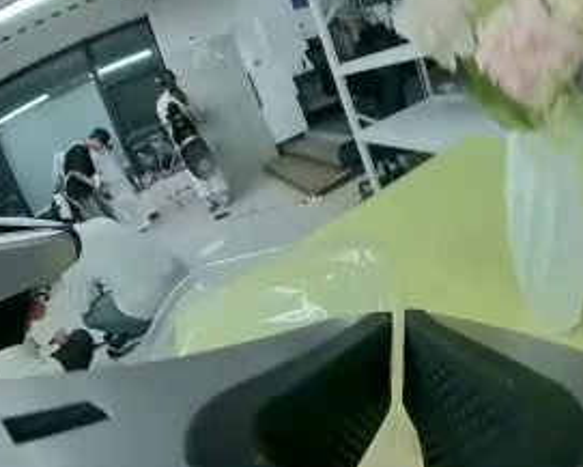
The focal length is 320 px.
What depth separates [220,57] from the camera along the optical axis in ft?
12.670

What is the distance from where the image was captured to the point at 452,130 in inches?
46.27

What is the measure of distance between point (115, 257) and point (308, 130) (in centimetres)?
343.3

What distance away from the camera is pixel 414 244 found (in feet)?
1.656

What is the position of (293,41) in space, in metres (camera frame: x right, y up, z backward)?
(-0.101, 2.727, -4.265)

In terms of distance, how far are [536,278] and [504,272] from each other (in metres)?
0.148

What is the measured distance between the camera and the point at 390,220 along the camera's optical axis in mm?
589

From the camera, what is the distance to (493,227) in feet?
1.431

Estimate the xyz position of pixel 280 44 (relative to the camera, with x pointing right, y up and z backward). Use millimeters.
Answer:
(-283, 2647, -4229)

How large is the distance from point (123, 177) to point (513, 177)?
4666mm

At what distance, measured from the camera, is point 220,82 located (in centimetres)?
396.8

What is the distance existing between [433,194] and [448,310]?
29.2 centimetres

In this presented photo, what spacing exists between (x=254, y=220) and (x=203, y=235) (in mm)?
630

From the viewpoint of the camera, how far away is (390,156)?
7.092 ft

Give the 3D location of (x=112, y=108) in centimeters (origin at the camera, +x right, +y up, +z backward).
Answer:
(-247.1, 151.7, -417.3)

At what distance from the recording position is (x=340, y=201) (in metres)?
2.710

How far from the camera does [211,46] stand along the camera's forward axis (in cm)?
379.0

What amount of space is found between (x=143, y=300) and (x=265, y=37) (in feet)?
12.698
